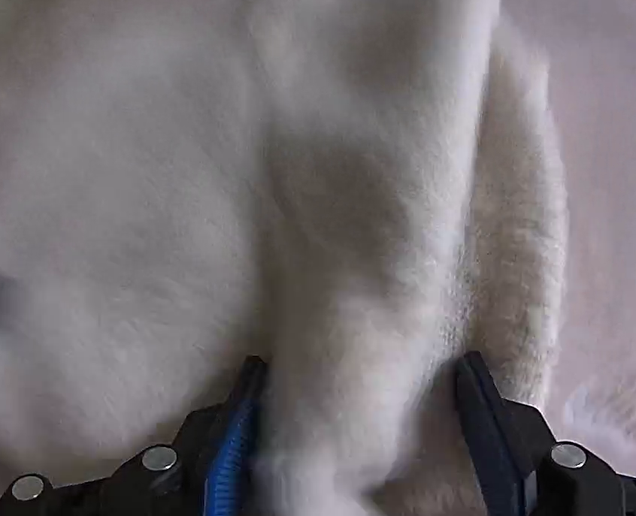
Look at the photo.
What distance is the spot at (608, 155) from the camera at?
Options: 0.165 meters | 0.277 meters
0.165 meters

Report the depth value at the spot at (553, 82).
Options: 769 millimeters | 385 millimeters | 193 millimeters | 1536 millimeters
193 millimeters

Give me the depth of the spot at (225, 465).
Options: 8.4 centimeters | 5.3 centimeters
8.4 centimeters

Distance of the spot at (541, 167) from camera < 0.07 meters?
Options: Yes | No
No

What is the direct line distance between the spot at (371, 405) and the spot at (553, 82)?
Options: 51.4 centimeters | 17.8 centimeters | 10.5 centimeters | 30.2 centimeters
17.8 centimeters

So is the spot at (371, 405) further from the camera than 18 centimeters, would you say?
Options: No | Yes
No

